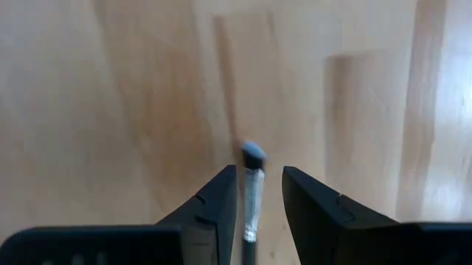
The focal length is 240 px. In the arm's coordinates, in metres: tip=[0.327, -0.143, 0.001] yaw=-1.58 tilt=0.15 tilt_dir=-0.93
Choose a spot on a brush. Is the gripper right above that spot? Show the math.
Brush: at (252, 177)
Going straight down, the gripper lands at: (259, 165)
Error right in the picture ~ -0.004 m
Error up in the picture ~ -0.006 m
Picture right, in the arm's axes = (cos(yaw), sin(yaw)) = (cos(-1.58), sin(-1.58)) = (-0.009, -1.000)
Picture up, in the arm's axes = (-sin(yaw), cos(yaw)) = (1.000, -0.009)
Move = error right * picture right + error up * picture up = -0.004 * (-0.009, -1.000) + (-0.006) * (1.000, -0.009) = (-0.006, 0.004) m
New position = tip + move = (0.327, -0.143) + (-0.006, 0.004) = (0.321, -0.139) m
Length of the move = sqrt((-0.006)**2 + 0.004**2) = 0.007 m
Lined up (within 0.02 m)? 0.007 < 0.02, so yes
